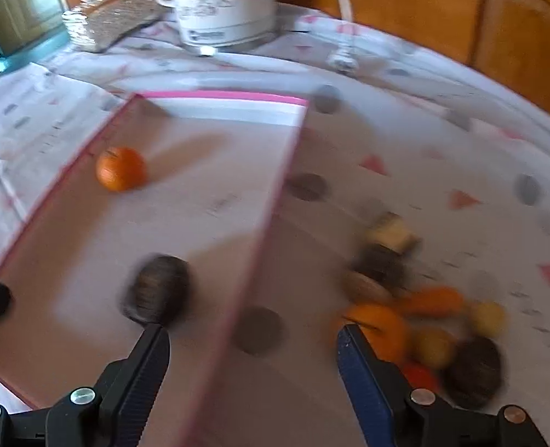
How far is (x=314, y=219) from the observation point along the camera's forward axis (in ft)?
0.801

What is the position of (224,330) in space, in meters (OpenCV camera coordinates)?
(-0.025, 0.054, 0.163)

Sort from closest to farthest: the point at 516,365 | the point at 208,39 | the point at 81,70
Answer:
the point at 516,365, the point at 208,39, the point at 81,70

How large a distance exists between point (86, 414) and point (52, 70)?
27.30 inches

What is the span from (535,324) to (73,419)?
278 mm

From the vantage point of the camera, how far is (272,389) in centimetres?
17.3

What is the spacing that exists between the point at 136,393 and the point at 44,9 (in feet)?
15.645

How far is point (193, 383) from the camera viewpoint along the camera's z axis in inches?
6.75

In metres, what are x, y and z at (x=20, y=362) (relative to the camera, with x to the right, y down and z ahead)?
(-0.180, 0.098, 0.174)

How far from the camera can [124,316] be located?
0.650ft

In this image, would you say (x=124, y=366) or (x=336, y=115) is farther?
(x=336, y=115)

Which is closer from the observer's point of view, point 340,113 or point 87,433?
point 87,433

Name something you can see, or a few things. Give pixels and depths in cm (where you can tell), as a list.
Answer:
- orange [376, 327]: 16.2 cm
- tray [259, 207]

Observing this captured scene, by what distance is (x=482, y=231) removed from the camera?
239 mm

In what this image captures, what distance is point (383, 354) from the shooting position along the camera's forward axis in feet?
0.521

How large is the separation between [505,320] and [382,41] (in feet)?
1.240

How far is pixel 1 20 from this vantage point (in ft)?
8.036

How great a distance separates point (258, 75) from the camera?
0.342 metres
